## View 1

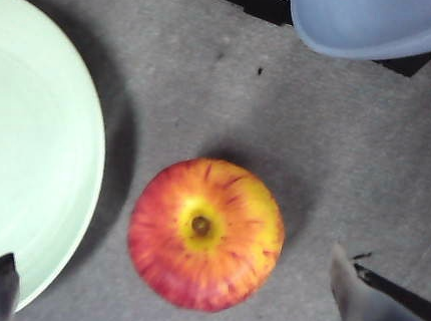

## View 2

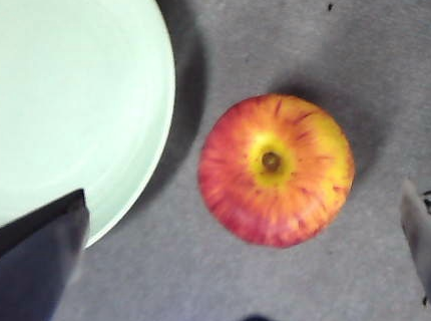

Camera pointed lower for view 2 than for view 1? yes
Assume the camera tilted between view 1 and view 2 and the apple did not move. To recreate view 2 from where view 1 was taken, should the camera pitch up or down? down
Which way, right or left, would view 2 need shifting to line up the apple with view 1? left
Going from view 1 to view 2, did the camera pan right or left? left
